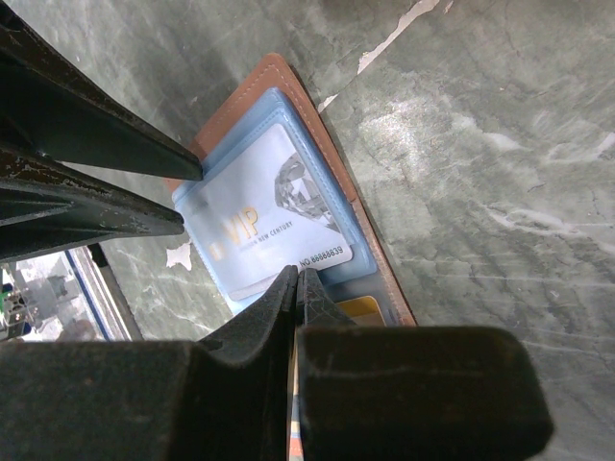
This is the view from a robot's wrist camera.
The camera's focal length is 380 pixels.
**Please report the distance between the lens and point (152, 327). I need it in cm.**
29.6cm

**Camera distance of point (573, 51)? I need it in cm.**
8.2cm

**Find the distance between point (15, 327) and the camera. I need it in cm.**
84.1cm

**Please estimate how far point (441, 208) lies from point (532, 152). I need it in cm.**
2.9cm

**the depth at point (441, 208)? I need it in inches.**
4.4in

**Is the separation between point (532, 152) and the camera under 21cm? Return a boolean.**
true

